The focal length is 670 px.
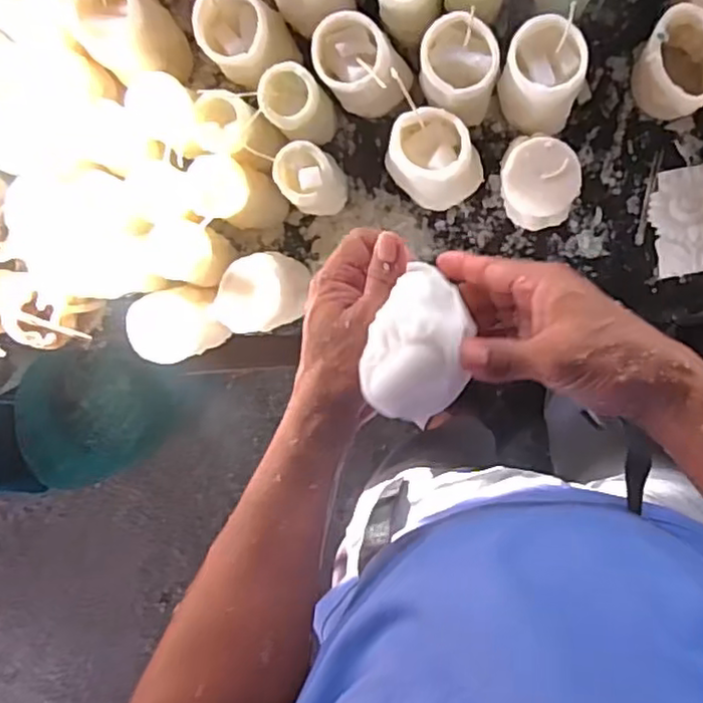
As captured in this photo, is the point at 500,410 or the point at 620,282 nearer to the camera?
the point at 620,282

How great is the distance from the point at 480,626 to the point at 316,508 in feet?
0.522

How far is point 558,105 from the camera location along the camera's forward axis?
0.529 m

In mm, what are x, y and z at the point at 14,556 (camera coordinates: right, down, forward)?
(-716, 441, 1530)

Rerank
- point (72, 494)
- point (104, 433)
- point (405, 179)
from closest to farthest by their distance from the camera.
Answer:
point (405, 179) → point (104, 433) → point (72, 494)

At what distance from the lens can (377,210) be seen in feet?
2.130

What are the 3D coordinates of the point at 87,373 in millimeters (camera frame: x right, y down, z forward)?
(-467, 38, 1261)

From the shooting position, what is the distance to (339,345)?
1.358 feet

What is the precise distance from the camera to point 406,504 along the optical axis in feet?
1.975

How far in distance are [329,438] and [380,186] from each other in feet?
1.034

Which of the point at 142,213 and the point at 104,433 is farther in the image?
the point at 104,433

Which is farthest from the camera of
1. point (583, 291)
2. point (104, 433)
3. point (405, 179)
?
point (104, 433)

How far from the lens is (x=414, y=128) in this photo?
55.4cm

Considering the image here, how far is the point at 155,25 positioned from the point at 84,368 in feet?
2.575

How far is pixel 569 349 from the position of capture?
0.367 m

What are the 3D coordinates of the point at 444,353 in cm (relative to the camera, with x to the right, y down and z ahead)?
(5.4, 0.1, 37.7)

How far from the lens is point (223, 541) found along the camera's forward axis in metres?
0.423

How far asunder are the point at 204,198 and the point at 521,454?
0.926 m

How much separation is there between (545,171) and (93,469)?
103.7 centimetres

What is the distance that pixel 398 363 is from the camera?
38.7 centimetres

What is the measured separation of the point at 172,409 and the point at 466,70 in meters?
0.975

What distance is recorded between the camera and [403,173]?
0.561 m

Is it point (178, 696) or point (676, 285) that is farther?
point (676, 285)
